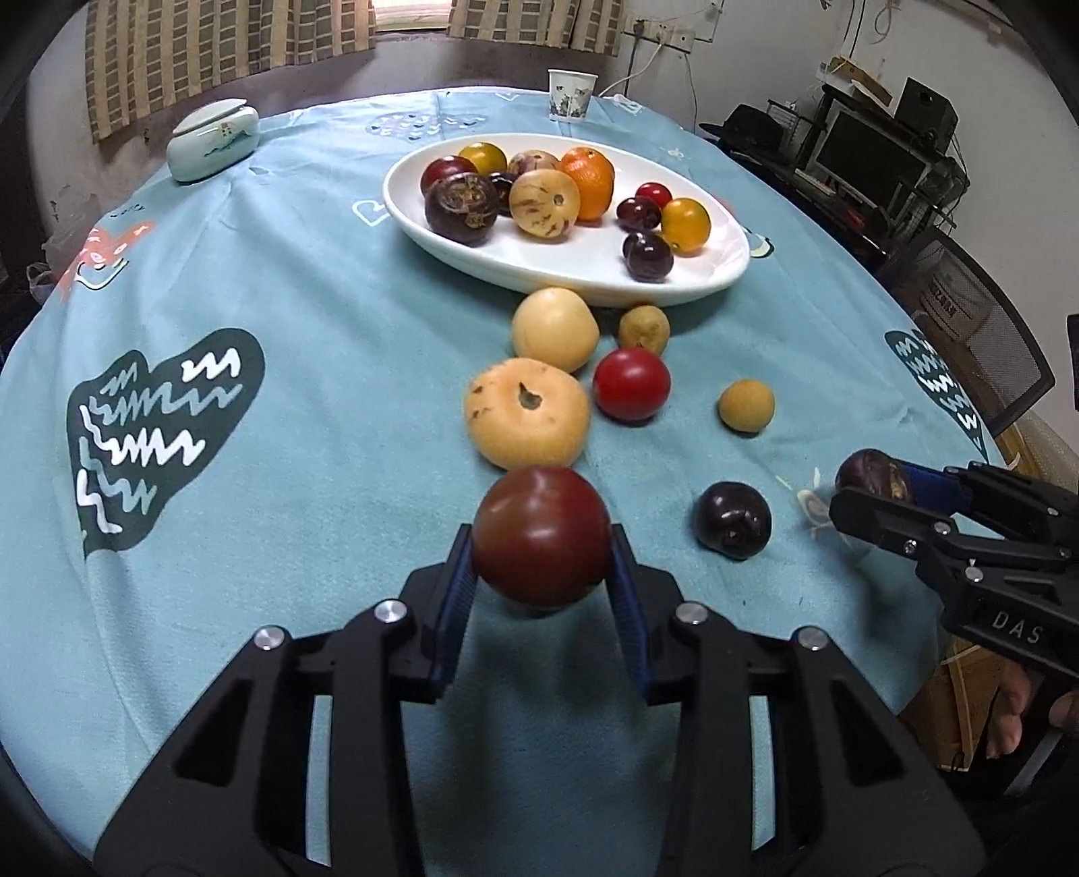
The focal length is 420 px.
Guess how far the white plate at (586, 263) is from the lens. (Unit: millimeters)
238 mm or so.
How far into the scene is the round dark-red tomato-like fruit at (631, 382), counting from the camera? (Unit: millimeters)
About 161 mm from the camera.
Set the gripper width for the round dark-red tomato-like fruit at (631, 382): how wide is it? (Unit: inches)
Looks like 1.3 in.
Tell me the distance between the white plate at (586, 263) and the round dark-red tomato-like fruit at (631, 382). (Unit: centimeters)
approx 11.3 cm
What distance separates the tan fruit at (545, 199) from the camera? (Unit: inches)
The tan fruit at (545, 199) sits about 8.7 in away.
